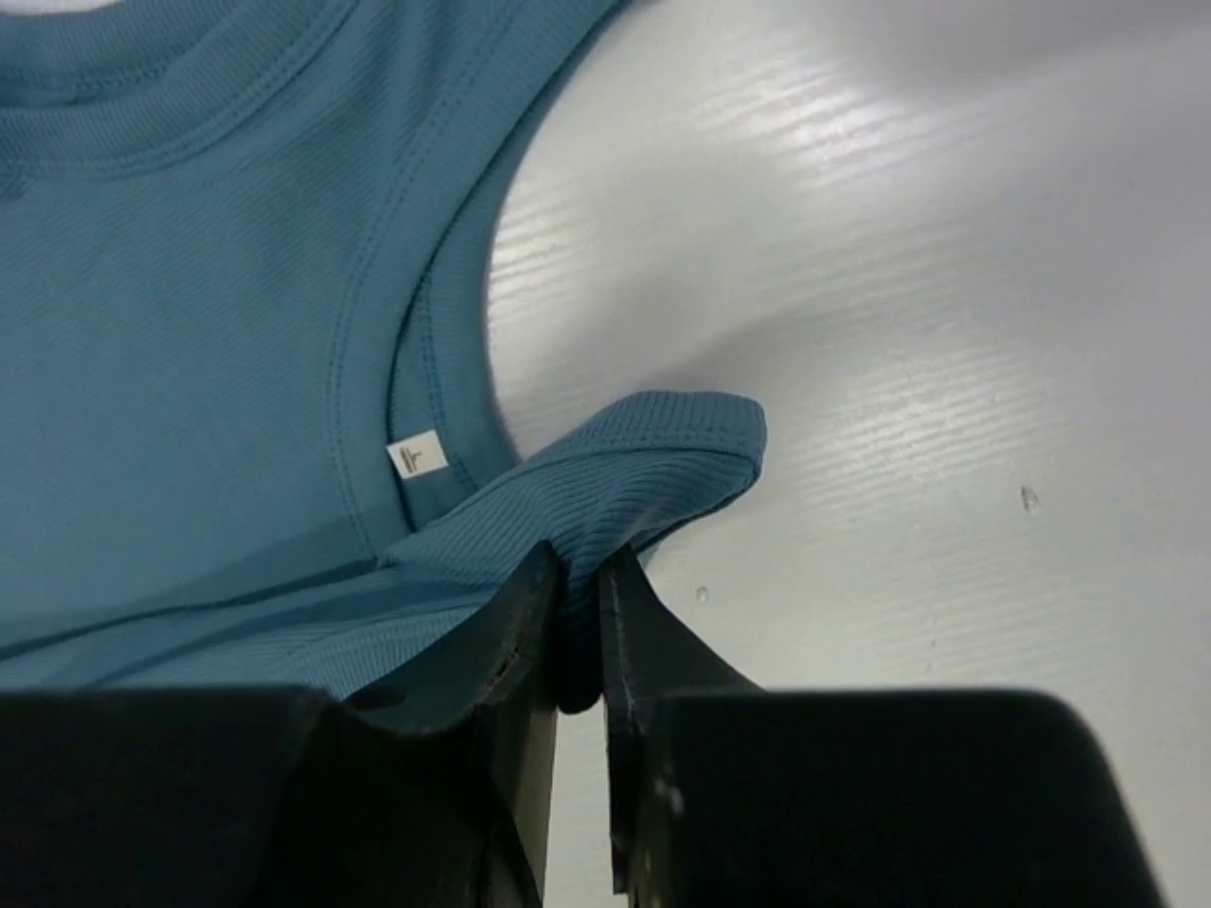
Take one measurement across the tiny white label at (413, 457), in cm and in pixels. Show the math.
Real size ≈ 1.4 cm
Endpoints: (394, 464), (442, 447)
Size in the image = √((442 − 394)² + (464 − 447)²) = 51 px
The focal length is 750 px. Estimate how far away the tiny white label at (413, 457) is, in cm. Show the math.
Depth = focal length × real size ÷ size in the image = 750 × 1.4 ÷ 51 = 20.6 cm
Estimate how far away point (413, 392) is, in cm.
21.3
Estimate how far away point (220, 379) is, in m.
0.218
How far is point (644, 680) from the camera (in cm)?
7.9
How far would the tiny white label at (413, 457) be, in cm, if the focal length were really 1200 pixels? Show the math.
Depth = focal length × real size ÷ size in the image = 1200 × 1.4 ÷ 51 = 32.9 cm
